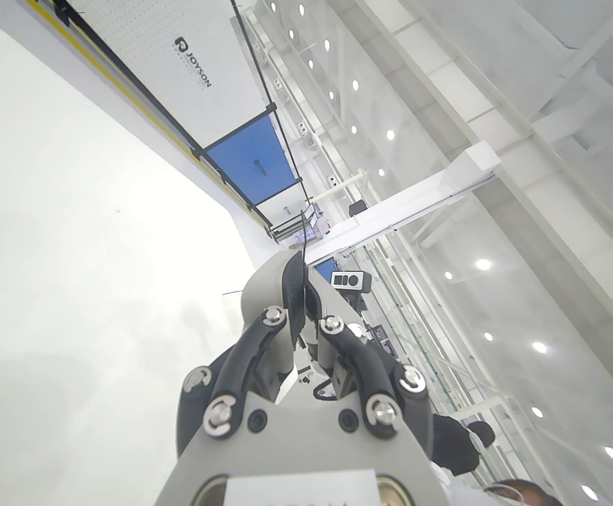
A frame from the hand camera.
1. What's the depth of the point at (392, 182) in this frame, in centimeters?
400.8 centimeters
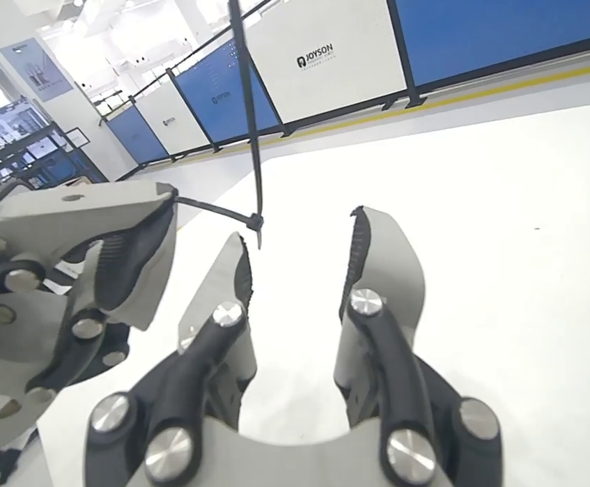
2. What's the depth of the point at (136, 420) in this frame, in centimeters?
6.9 centimeters
